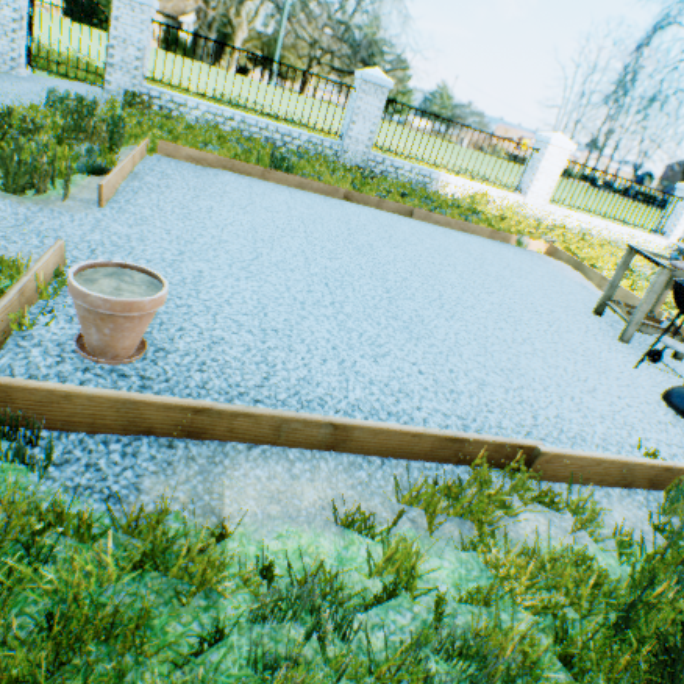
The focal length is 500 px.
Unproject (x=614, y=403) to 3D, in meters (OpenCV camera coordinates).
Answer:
(2.32, 0.51, 4.27)

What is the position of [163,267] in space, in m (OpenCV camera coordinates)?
(-1.47, -0.63, 4.11)

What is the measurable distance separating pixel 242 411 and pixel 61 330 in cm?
129

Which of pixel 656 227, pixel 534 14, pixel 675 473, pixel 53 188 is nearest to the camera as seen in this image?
pixel 675 473

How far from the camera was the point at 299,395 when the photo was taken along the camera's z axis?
10.1ft

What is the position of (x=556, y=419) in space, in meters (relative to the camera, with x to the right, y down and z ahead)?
(1.62, 0.57, 3.80)

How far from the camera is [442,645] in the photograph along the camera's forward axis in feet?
6.77

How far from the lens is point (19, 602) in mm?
1818

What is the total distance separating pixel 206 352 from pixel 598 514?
250 centimetres

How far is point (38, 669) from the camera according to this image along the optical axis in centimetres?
154

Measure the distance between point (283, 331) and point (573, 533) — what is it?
2221 millimetres

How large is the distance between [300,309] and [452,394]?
4.46ft

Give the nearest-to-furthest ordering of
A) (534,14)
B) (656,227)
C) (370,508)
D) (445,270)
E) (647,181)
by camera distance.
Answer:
1. (370,508)
2. (445,270)
3. (656,227)
4. (534,14)
5. (647,181)

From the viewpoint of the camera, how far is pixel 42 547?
6.18 ft

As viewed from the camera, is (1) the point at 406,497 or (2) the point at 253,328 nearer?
(1) the point at 406,497

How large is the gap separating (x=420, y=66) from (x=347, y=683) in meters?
68.6

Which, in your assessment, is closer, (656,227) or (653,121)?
(656,227)

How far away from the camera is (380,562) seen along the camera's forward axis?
227 cm

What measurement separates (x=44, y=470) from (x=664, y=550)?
3.20 m

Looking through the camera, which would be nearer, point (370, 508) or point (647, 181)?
point (370, 508)

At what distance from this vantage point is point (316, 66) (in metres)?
59.9

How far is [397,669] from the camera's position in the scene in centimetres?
188

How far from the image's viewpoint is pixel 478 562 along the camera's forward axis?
256 centimetres
